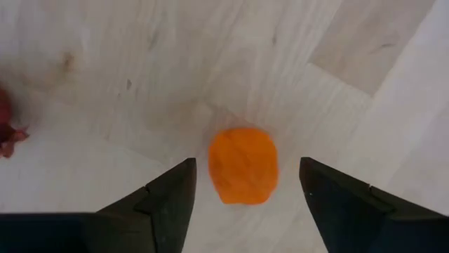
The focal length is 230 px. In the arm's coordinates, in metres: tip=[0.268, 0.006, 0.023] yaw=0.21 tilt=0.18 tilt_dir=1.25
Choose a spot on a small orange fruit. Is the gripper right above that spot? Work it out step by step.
Small orange fruit: at (243, 165)
Where the gripper would land: (245, 164)
Gap right in the picture ≈ -0.001 m
Gap up in the picture ≈ -0.001 m
Picture right, in the arm's axes = (cos(yaw), sin(yaw)) = (cos(0.21), sin(0.21)) = (0.978, 0.208)
Picture up, in the arm's axes = (-sin(yaw), cos(yaw)) = (-0.208, 0.978)
Move = gap right × picture right + gap up × picture up = -0.001 × (0.978, 0.208) + (-0.001) × (-0.208, 0.978) = (-0.001, -0.001) m
Goal = tip + move = (0.268, 0.006) + (-0.001, -0.001) = (0.267, 0.005) m
Length of the move = √((-0.001)² + (-0.001)²) = 0.001 m
Lined up (within 0.02 m)? 0.001 < 0.02, so yes
